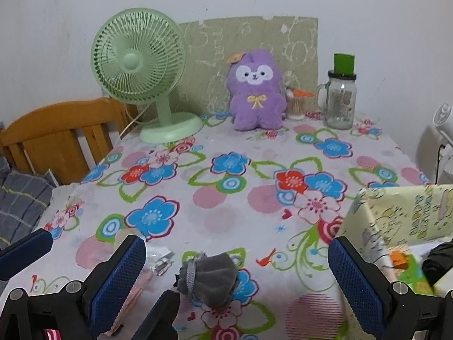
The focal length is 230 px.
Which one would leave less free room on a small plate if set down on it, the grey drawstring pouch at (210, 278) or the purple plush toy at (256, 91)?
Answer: the purple plush toy
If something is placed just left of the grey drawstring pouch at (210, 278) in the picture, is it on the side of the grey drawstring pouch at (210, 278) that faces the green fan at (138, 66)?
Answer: yes
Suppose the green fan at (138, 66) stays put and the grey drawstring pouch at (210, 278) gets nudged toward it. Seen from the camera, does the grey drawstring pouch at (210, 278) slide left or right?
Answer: left
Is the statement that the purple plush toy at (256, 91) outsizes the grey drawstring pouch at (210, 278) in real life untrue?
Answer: no
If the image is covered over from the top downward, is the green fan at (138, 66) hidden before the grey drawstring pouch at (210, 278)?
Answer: yes
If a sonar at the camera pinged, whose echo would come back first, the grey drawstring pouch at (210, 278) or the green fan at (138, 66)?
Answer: the grey drawstring pouch
